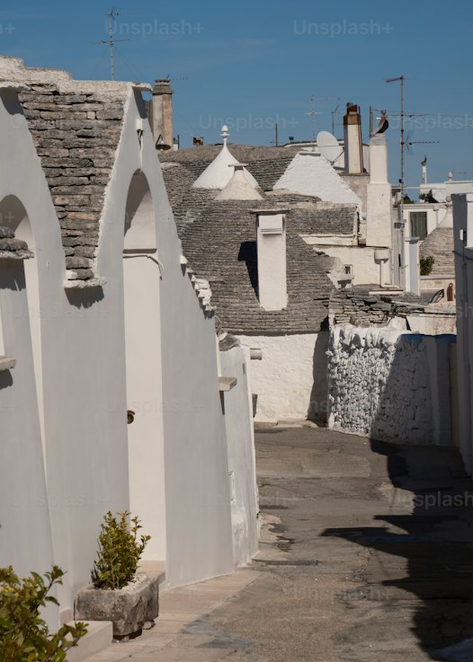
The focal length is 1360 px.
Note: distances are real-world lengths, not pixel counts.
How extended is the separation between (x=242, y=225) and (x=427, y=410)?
38.8ft

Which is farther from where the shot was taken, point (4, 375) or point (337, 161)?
point (337, 161)

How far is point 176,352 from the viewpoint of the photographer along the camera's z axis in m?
17.1

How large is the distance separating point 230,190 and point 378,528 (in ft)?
92.4

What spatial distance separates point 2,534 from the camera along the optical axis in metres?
10.4

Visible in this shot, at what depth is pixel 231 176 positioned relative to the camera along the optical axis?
54870 mm

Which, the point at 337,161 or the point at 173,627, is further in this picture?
the point at 337,161

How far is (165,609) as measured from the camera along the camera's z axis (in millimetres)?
15085

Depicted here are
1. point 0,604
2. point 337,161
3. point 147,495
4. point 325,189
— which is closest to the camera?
point 0,604

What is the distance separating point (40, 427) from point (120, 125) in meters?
4.40

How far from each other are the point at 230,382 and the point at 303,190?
36.5 metres

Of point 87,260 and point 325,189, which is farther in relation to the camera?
point 325,189

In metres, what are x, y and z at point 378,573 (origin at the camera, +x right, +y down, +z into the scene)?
(1.96, 3.36, 18.86)

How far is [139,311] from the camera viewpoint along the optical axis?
16339 millimetres

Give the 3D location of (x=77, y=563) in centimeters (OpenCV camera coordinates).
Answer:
(-153, 225, 1316)

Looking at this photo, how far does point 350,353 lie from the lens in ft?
126

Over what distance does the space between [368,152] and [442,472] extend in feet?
108

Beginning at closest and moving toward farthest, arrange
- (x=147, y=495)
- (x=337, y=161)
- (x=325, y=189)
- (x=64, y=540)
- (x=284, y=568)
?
1. (x=64, y=540)
2. (x=147, y=495)
3. (x=284, y=568)
4. (x=325, y=189)
5. (x=337, y=161)

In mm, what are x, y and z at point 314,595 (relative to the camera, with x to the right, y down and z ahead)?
(962, 3281, 16854)

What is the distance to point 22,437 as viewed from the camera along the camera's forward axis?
11.0 metres

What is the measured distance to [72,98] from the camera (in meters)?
15.1

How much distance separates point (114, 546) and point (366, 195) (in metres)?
45.0

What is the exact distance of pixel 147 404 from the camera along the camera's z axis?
640 inches
